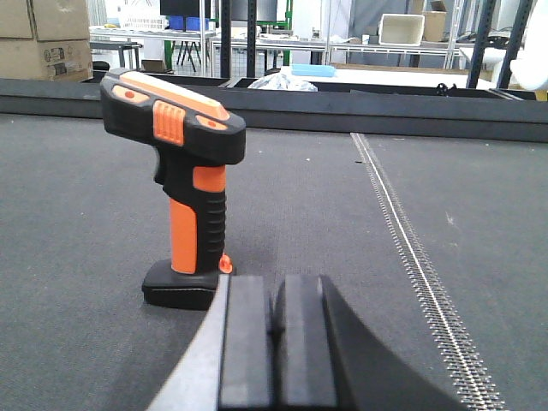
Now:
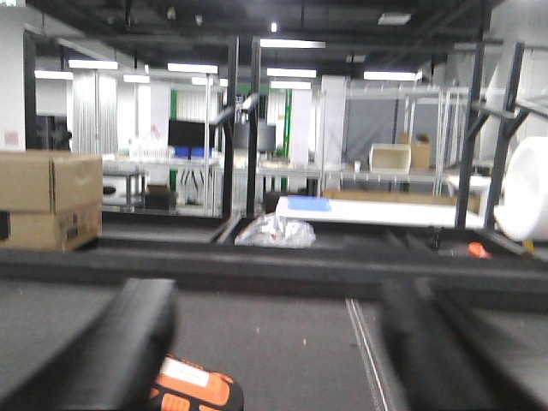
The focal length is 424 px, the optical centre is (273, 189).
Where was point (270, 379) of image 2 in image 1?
[273, 184]
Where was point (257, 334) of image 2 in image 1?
[259, 155]
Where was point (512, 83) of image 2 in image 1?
out of view
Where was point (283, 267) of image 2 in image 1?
[287, 98]
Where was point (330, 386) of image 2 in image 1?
[334, 189]
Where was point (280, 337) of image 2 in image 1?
[283, 156]
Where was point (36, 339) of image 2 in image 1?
[31, 153]
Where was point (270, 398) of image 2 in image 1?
[273, 196]
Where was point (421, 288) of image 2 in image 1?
on the gripper
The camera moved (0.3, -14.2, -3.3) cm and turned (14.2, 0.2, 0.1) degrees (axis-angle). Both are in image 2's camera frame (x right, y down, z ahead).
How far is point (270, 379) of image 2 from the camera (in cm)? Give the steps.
Match in image 1: (273, 184)
Lens distortion: small
Without the rotation = (273, 184) rotated by (-14.2, -0.2, -0.1) degrees = (272, 291)
Parallax in y = 291 − 379 = -88 px
Pixels from centre = 291 − 189 = 102 px
Depth = (focal length × move down − pixels from centre × move ahead) / parallax = (424 × (-14.2) − 102 × (-3.3)) / (-88) = (-6020.8 − (-336.6)) / (-88) = -5684.2 / (-88) = 64.6 cm
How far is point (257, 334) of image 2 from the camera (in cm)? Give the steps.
Match in image 1: (259, 155)
Lens distortion: small
Without the rotation = (259, 155) rotated by (-14.2, -0.2, -0.1) degrees = (257, 261)
Parallax in y = 261 − 334 = -73 px
Pixels from centre = 261 − 189 = 72 px
Depth = (focal length × move down − pixels from centre × move ahead) / parallax = (424 × (-14.2) − 72 × (-3.3)) / (-73) = (-6020.8 − (-237.6)) / (-73) = -5783.2 / (-73) = 79.2 cm
